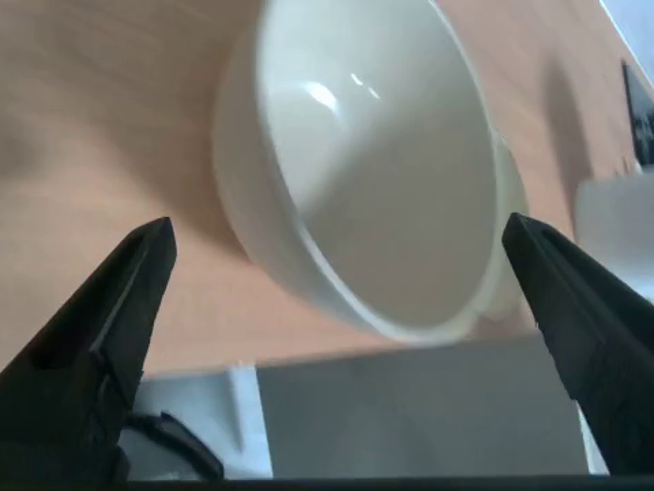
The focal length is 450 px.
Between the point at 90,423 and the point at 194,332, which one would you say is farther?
the point at 194,332

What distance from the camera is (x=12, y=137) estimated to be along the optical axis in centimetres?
12.3

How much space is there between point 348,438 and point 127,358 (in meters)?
0.77

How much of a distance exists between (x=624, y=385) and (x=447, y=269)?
0.11 metres

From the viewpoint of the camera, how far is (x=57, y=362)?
3.15 inches

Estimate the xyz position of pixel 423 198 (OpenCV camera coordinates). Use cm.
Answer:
(4.6, -2.2, 21.5)

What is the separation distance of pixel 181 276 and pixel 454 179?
0.13 meters

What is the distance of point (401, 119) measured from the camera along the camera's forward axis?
21.4 cm

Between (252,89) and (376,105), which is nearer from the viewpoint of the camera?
(252,89)

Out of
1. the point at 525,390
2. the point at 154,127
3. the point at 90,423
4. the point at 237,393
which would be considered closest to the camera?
the point at 90,423

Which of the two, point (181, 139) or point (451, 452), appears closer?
point (181, 139)

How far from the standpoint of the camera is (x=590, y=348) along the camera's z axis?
0.09 m

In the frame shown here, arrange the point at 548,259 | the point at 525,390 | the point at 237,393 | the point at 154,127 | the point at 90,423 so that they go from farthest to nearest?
the point at 237,393 > the point at 525,390 > the point at 154,127 > the point at 548,259 > the point at 90,423

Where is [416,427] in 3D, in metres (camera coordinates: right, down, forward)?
(0.137, 0.281, 0.683)

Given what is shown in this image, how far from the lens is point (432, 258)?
20.0 cm

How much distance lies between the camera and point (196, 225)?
0.16 m

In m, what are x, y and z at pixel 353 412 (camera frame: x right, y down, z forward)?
(0.046, 0.292, 0.773)

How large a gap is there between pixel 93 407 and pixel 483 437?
24.87 inches

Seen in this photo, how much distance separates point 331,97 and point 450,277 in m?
0.10

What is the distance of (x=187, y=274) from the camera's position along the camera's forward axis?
0.16m

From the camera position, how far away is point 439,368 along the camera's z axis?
0.65 meters

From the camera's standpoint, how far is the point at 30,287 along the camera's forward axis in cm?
12.1

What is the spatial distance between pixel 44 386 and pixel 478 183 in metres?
0.19
